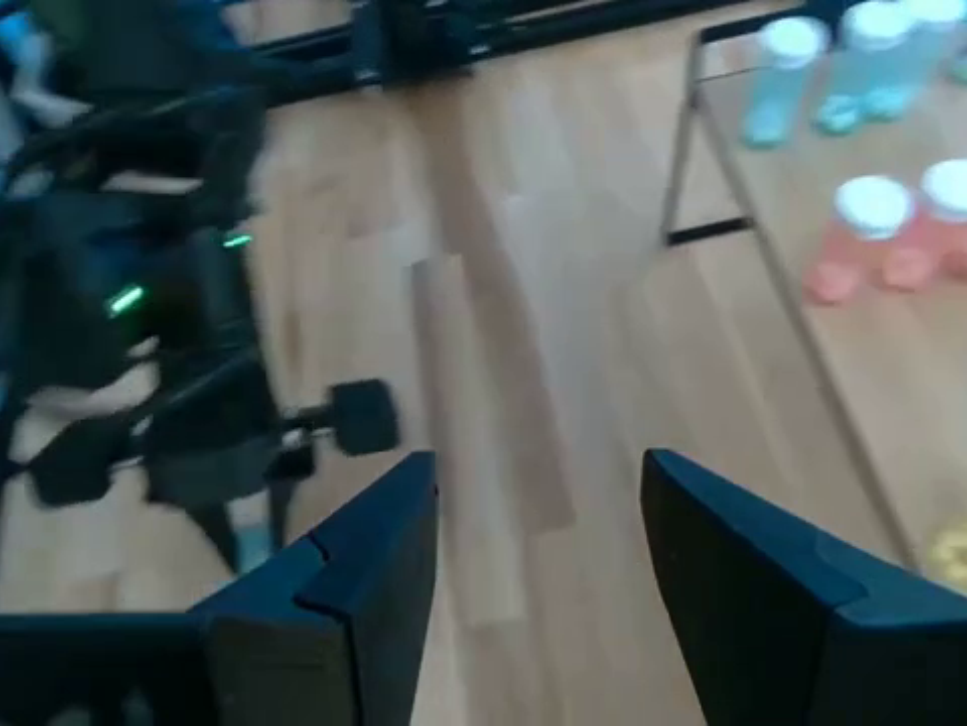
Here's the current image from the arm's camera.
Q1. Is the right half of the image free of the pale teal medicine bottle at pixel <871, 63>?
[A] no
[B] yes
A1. [A]

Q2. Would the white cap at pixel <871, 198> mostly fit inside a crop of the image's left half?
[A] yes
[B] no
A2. [B]

